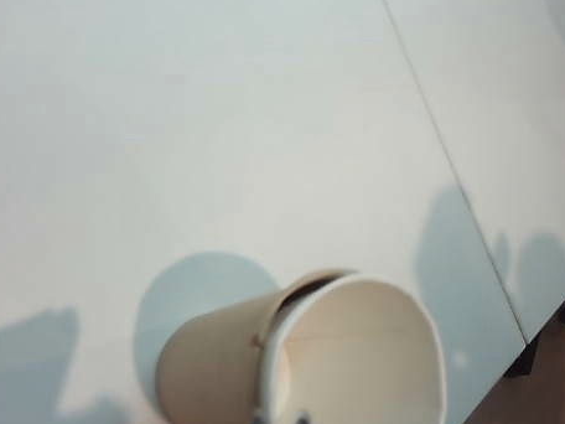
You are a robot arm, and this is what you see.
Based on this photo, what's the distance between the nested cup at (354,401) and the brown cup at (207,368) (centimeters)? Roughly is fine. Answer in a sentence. The estimated distance from the brown cup at (207,368) to the nested cup at (354,401) is 6 cm.
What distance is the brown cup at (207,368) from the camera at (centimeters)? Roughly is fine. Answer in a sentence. Along the camera's viewing axis, the brown cup at (207,368) is 20 cm out.
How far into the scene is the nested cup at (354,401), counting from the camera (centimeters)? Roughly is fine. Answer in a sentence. Relative to the camera, the nested cup at (354,401) sits at a depth of 21 cm.
